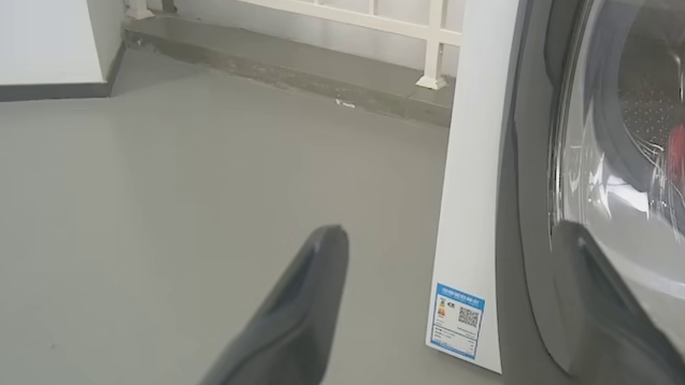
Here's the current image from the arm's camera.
(1) I need to know if the point at [423, 113] is closer than 2 m to the camera. Reply YES or NO.
Solution: YES
(2) Is it the case that the point at [58, 10] lies farther from the camera than the point at [467, 180]? Reply YES or NO.
Solution: YES
(3) So how much further back is the point at [151, 190] than the point at [227, 322], then (metres)? No need to be exact.
Solution: By about 0.3 m.
(4) From the camera, how far is the point at [365, 60] (metres)? No need to be exact.
Solution: Its depth is about 1.6 m.
(5) Based on this photo, what's the distance between the point at [365, 60] and the point at [227, 322] (metres)? No need to be exact.
Solution: Close to 1.0 m.
